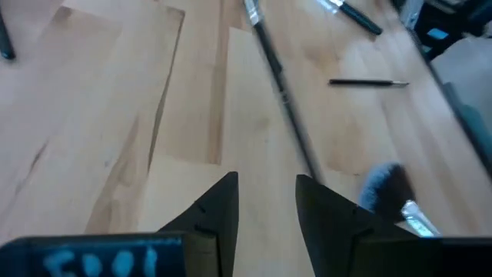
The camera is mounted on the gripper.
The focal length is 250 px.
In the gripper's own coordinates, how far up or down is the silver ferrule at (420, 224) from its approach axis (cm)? 7.1 centimetres down in the wrist view.
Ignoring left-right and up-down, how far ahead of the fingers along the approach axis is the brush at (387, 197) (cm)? 6.8 centimetres along the approach axis.
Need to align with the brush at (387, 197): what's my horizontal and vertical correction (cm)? Translate 9.7 centimetres right and 5.1 centimetres down.
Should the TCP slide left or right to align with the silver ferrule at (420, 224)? My answer: right.
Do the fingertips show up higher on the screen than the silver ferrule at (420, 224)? Yes.
